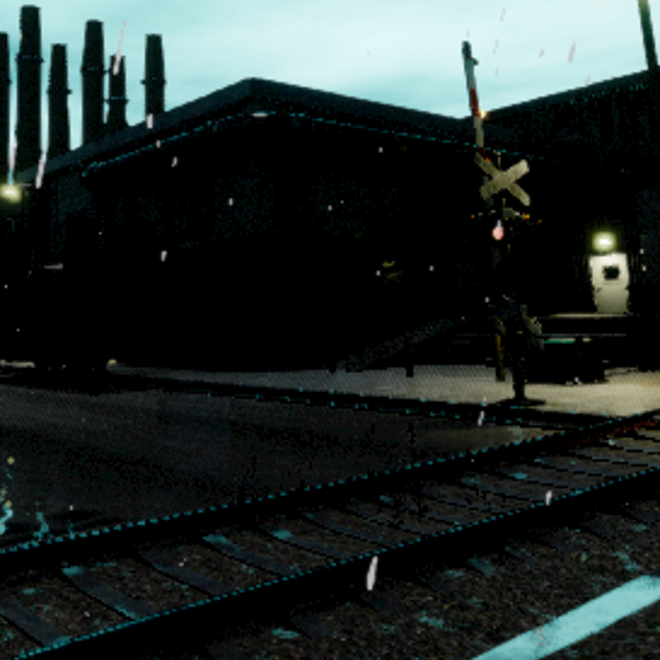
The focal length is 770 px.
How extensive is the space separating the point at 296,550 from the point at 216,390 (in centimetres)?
1584

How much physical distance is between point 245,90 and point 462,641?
24478 mm

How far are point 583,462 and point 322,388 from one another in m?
10.4

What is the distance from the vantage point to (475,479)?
10.7 meters

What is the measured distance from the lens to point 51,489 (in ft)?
35.7

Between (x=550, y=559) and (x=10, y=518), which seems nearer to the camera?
(x=550, y=559)

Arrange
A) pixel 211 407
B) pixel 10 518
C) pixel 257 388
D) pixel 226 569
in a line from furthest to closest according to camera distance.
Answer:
pixel 257 388
pixel 211 407
pixel 10 518
pixel 226 569

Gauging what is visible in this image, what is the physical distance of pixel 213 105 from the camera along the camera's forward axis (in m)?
28.9

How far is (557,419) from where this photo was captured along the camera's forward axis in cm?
1578

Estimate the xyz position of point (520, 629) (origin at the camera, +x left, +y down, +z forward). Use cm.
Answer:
(-128, 200, 628)

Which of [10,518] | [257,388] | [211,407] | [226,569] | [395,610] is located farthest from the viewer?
[257,388]

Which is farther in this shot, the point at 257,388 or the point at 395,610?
the point at 257,388

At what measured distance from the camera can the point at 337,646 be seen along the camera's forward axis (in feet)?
18.8

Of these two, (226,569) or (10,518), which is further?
(10,518)

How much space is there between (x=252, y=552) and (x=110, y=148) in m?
30.8

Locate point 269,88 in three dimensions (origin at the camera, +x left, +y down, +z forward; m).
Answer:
(2.31, -9.14, 27.86)

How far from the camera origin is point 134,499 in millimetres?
10301

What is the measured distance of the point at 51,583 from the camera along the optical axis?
6820 mm

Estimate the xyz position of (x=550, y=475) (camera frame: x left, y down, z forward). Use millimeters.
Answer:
(-2719, 1691, 11025)

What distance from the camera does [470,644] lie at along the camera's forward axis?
5.99 metres

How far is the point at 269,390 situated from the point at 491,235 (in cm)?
824

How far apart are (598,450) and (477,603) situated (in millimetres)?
6656

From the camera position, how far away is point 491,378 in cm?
2307
